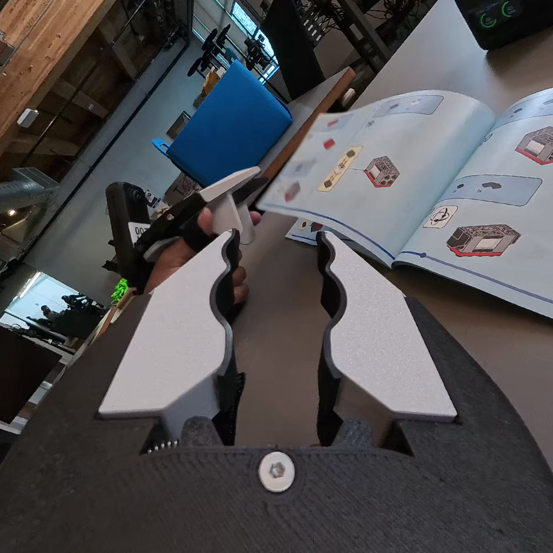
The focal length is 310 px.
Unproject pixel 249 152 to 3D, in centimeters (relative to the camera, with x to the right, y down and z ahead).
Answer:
(-9.7, -44.6, 106.8)

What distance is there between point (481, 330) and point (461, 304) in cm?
1.7

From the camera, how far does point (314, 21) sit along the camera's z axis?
2.126 metres

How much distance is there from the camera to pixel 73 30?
3490 millimetres

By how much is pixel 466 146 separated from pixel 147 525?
247 mm

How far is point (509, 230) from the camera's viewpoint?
14.3cm

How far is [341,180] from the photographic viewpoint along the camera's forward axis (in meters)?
0.237

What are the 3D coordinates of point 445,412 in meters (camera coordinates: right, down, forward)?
(0.035, 0.028, 0.066)

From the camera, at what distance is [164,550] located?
0.044 metres

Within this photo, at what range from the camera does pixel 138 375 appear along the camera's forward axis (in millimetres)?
71

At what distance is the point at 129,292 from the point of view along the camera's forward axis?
97.94 inches

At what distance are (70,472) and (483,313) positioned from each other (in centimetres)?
15.9

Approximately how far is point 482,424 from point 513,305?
0.095 meters

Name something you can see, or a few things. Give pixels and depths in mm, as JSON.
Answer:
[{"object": "table", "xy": [522, 361], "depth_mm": 121}]

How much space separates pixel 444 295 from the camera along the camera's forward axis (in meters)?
0.163
